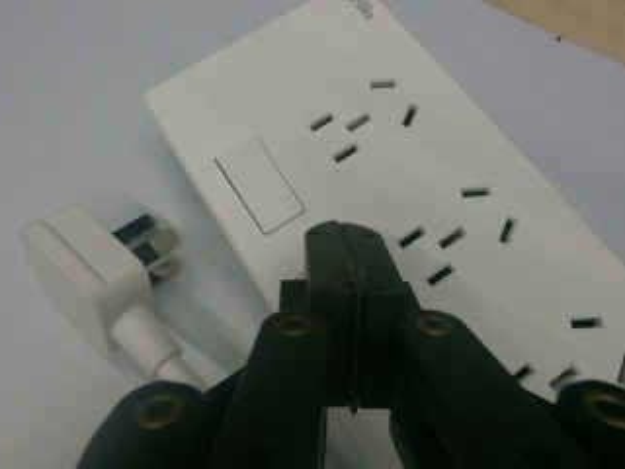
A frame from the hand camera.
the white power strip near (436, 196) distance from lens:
12.2 cm
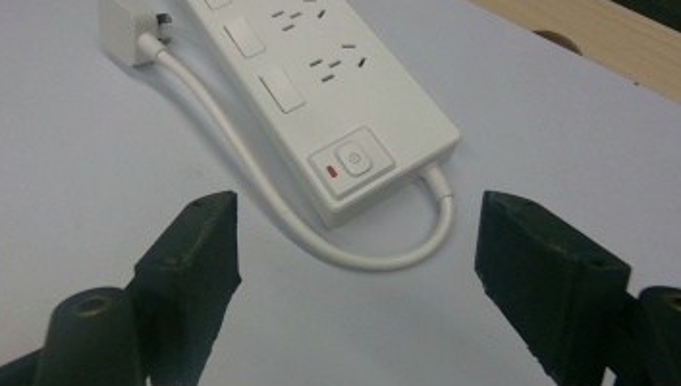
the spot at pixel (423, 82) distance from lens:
27.5 cm
